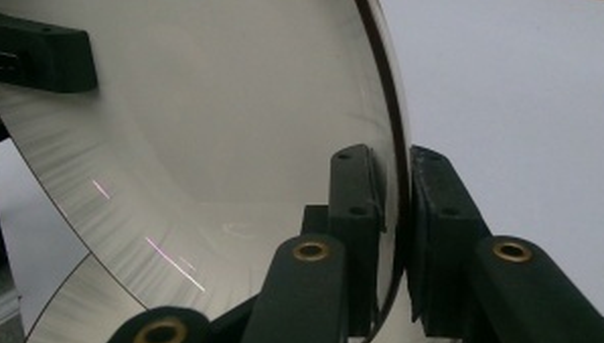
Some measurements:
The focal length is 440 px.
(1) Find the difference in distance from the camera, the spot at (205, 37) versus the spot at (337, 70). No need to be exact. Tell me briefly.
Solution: The gap is 3 cm.
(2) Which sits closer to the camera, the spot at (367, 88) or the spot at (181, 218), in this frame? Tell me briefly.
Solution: The spot at (367, 88) is closest.
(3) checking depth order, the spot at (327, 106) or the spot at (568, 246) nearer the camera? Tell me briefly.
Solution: The spot at (327, 106) is closer.
